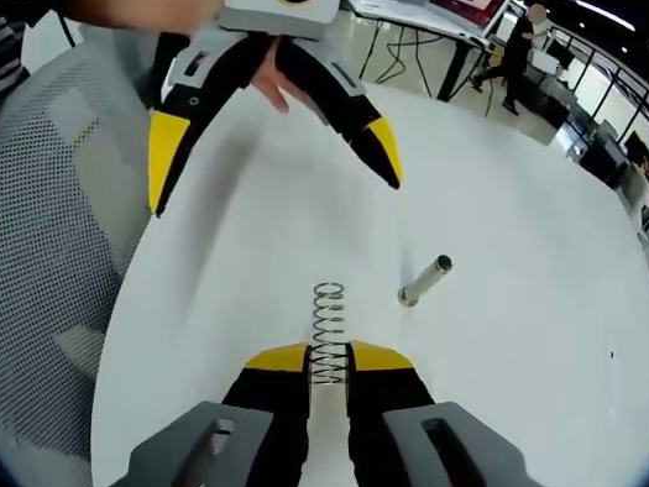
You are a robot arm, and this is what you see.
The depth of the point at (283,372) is 85 mm.
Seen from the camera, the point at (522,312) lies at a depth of 199 mm.
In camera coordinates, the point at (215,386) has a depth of 142 mm.
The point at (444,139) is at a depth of 339 mm.
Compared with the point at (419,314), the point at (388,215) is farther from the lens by 50 mm.
